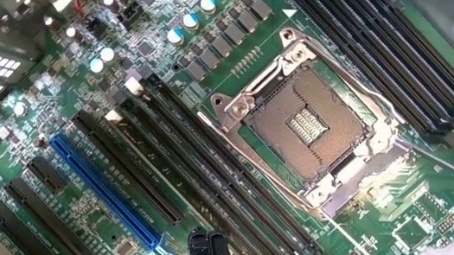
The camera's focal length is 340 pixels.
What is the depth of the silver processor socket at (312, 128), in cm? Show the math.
Actual span ≈ 8.4 cm
Endpoints: (258, 74), (362, 178)
Span in pixels = √((362 − 258)² + (178 − 74)²) = 147 px
Depth = focal length × actual span ÷ span in pixels = 340 × 8.4 ÷ 147 = 19.4 cm
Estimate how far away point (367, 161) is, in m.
0.195
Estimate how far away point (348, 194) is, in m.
0.191
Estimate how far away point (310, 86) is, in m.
0.199
